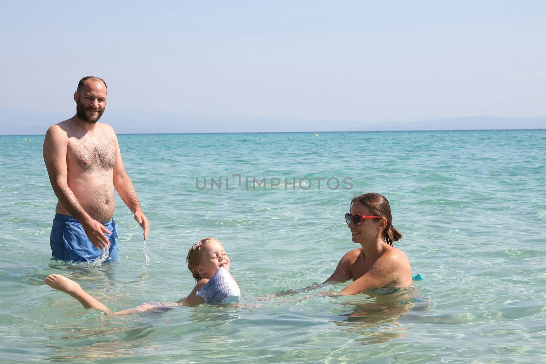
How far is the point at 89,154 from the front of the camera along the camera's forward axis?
4.73m

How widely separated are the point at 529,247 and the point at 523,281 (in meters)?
1.57

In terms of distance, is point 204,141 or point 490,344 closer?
point 490,344

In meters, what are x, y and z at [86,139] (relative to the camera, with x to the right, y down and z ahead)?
(-1.65, -0.38, 4.72)

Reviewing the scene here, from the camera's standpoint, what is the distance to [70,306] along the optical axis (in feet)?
13.9

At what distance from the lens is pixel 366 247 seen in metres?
4.13

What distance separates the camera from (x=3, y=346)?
3295 millimetres

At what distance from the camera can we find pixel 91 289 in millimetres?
4699

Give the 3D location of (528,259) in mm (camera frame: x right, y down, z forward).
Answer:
(2689, 815, 5629)

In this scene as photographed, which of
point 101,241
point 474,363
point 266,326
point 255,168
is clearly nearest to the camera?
point 474,363

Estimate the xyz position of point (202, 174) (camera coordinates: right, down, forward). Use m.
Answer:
(-2.30, -0.23, 17.42)

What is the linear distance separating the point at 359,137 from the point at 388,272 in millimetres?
74143

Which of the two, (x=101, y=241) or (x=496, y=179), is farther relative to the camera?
(x=496, y=179)

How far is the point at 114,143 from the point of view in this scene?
505cm

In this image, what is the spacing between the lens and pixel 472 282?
15.7 feet

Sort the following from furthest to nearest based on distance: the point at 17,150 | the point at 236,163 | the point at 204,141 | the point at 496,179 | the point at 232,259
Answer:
the point at 204,141
the point at 17,150
the point at 236,163
the point at 496,179
the point at 232,259

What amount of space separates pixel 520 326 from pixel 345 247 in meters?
3.17

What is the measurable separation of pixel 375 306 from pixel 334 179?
11387 mm

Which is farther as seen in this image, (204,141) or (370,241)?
(204,141)

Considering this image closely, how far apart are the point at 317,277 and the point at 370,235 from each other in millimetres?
1454

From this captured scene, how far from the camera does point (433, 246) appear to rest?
21.1 ft

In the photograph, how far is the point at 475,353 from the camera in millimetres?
3070

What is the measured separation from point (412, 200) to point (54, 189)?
7.46 metres
